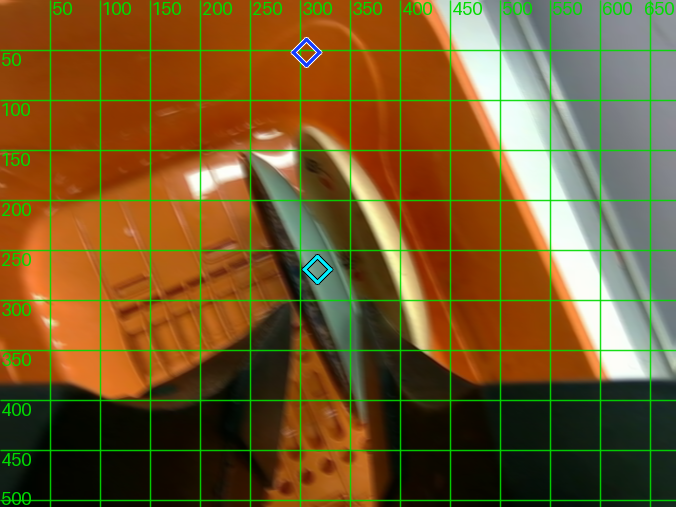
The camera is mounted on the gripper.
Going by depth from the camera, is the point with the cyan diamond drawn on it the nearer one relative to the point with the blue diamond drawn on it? yes
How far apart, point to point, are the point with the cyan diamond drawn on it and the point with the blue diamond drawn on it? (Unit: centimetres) 13.8 centimeters
